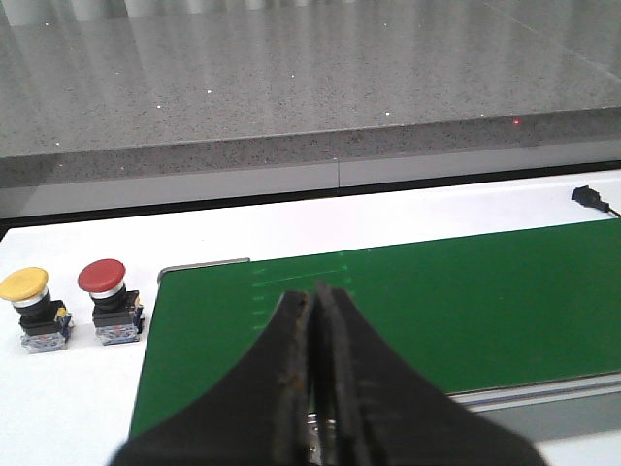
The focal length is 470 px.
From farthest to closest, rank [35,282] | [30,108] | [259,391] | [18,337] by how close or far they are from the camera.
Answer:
[30,108] → [18,337] → [35,282] → [259,391]

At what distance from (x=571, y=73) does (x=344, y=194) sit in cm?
35.4

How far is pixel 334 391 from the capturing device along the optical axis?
3.17 inches

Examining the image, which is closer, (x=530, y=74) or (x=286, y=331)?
(x=286, y=331)

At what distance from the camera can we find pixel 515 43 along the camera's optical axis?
77.1 centimetres

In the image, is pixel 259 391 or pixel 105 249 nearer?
pixel 259 391

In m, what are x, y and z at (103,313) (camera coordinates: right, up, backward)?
(-0.182, -0.089, -0.419)

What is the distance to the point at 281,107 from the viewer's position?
61.8 centimetres

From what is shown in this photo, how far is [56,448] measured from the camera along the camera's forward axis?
361 millimetres

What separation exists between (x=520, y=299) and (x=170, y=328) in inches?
10.52

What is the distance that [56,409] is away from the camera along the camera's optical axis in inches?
15.27

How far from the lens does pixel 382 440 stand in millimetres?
57

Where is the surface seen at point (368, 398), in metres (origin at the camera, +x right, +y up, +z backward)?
(0.008, -0.026, -0.067)

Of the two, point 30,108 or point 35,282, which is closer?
point 35,282

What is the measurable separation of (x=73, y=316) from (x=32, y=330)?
5.3 centimetres

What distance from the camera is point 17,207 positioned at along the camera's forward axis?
1.941ft

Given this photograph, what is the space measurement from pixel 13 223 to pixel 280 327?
630mm

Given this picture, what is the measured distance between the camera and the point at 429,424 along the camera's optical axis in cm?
6.1

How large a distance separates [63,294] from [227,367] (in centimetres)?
26.4

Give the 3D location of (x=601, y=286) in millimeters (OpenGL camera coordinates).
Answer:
(223, -58, -370)

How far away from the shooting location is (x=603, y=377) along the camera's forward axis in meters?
0.31

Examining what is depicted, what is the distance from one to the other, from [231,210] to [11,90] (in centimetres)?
40.5

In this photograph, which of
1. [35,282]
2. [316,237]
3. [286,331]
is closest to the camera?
[286,331]
